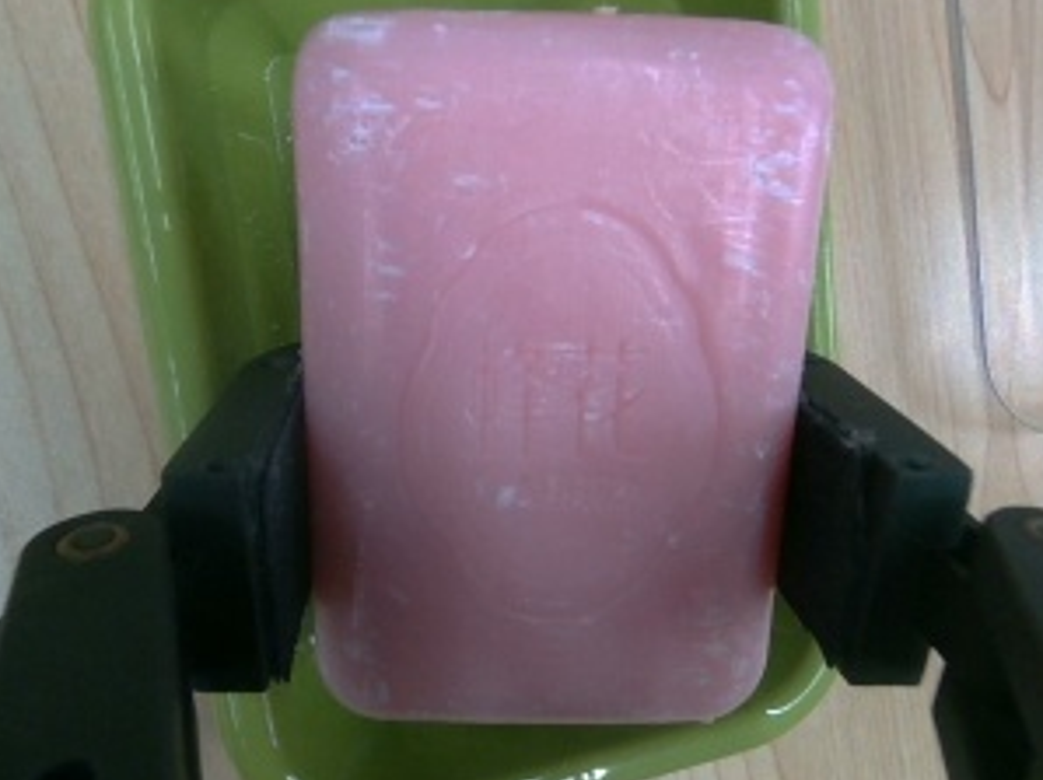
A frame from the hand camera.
[INFO] longest extent of the pink rectangular soap bar near column 554, row 358: 7 cm
[INFO] the pink rectangular soap bar near column 554, row 358 width: 5 cm
[INFO] camera-to-pink rectangular soap bar near column 554, row 358 distance: 7 cm
